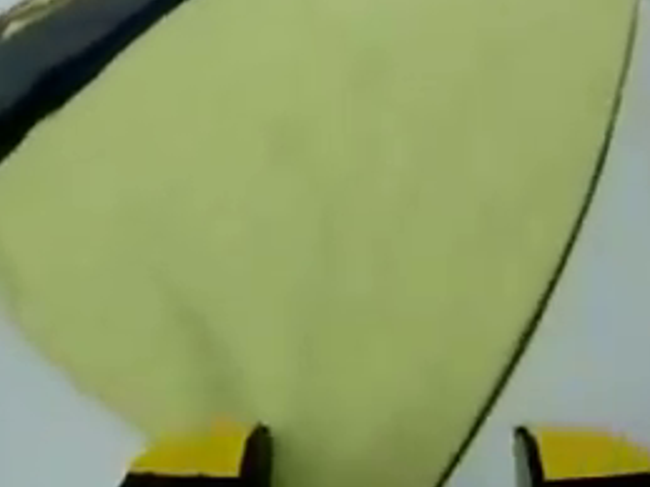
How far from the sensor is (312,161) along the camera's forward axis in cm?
18.9

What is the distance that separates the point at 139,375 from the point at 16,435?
50 millimetres

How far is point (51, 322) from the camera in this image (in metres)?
0.159

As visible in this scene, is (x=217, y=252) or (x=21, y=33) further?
(x=21, y=33)

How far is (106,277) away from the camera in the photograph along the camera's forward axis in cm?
16.8

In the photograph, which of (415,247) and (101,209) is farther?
(101,209)

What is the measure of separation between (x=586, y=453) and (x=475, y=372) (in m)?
0.045

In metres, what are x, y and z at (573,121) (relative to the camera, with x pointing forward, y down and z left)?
(0.186, -0.046, -0.095)

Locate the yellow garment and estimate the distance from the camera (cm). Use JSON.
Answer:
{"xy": [317, 154], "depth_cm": 19.1}

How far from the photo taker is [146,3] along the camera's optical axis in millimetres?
282

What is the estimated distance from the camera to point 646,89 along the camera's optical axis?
193mm

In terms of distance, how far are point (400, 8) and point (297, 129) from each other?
0.331 ft

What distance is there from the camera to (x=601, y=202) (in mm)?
161

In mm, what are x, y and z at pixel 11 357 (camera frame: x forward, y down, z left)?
(157, 40, 108)

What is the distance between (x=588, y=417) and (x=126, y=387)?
0.414 ft

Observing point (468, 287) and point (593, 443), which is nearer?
point (593, 443)

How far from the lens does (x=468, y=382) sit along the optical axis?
0.132 meters

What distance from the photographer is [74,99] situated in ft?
0.781
